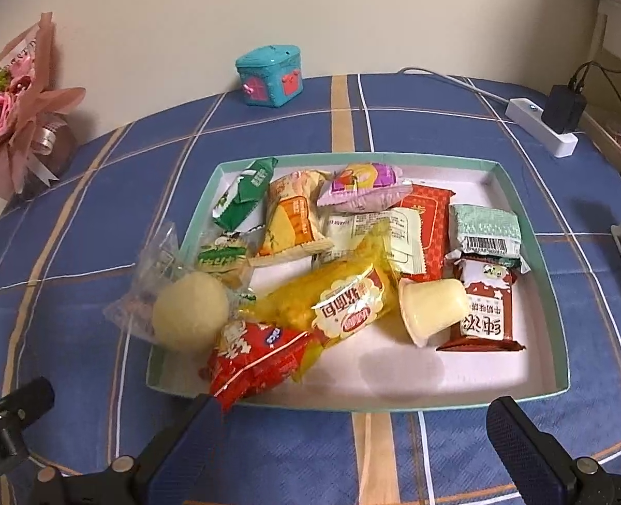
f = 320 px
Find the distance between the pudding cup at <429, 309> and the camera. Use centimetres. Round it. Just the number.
18
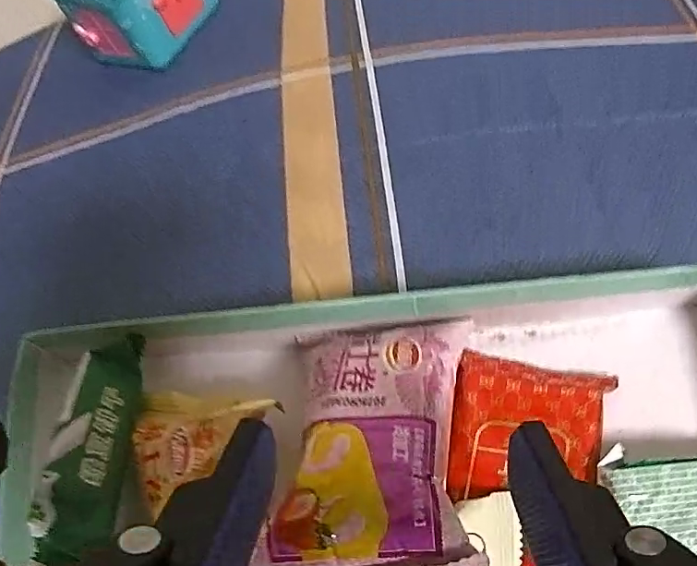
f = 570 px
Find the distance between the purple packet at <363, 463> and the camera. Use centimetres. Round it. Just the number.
14
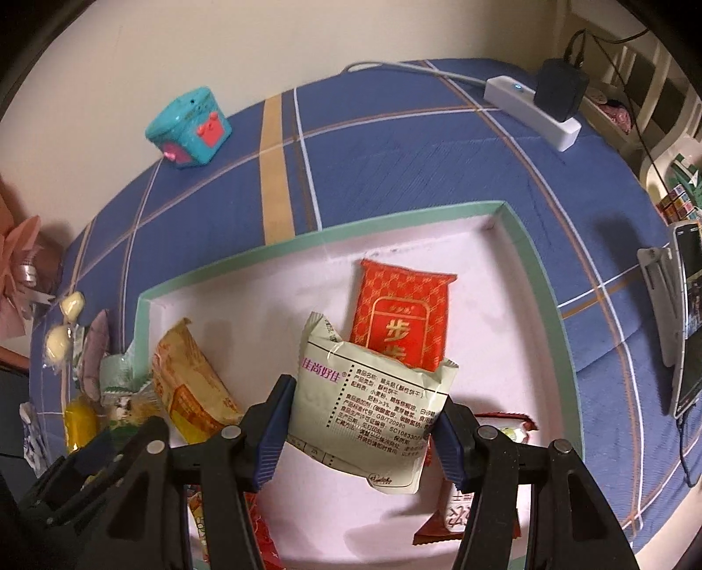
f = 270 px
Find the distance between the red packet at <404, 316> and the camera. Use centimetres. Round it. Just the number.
15
